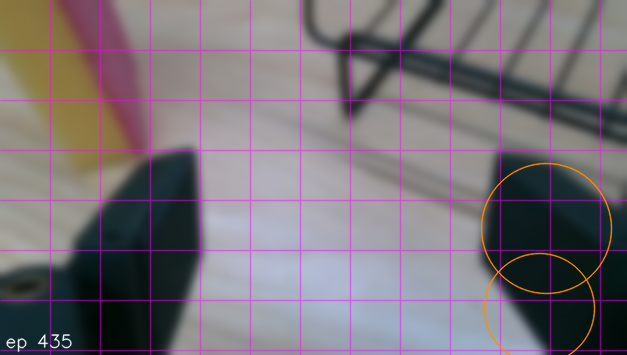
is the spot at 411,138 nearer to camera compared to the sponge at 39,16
no
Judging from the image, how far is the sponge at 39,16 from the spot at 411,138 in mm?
138 mm
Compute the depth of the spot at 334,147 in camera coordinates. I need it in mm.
209 mm
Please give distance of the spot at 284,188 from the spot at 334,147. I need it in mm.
28 mm
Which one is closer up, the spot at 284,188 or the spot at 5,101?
the spot at 284,188
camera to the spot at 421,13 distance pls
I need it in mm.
261 mm
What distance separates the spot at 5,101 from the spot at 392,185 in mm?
185 mm
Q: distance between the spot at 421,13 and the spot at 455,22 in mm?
18 mm
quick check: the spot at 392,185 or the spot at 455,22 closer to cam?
the spot at 392,185
